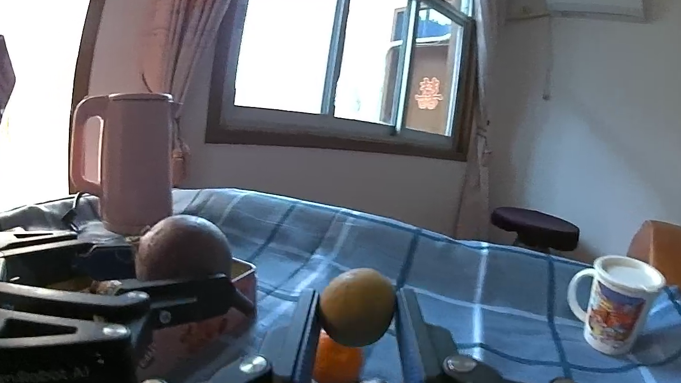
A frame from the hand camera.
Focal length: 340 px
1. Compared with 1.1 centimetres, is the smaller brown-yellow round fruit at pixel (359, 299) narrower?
no
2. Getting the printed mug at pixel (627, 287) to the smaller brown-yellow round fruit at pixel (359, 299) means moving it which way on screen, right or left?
left
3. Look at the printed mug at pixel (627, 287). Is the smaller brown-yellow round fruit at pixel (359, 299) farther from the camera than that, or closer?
closer
